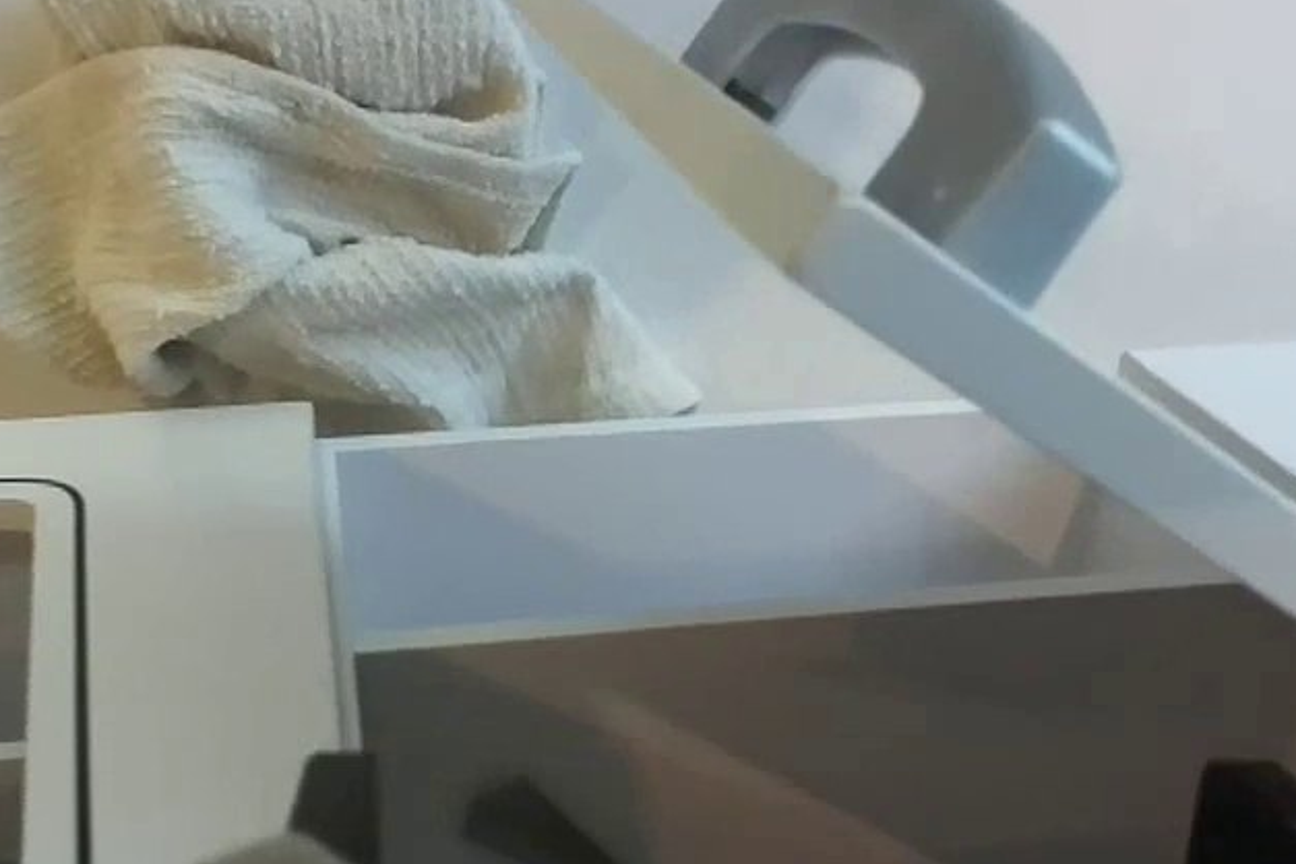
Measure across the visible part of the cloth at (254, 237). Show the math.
Actual size ~ 16.4 cm
Edges: (25, 347), (536, 103)
Size in the image = sqrt((536 - 25)**2 + (347 - 103)**2) = 566 px
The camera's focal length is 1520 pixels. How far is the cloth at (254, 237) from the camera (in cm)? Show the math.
Distance = focal length * actual size / size in the image = 1520 * 16.4 / 566 = 44.0 cm
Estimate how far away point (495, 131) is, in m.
0.422
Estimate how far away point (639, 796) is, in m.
0.366
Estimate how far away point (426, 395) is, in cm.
46.5
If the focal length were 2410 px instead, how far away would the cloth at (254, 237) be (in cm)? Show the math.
Distance = focal length * actual size / size in the image = 2410 * 16.4 / 566 = 69.8 cm
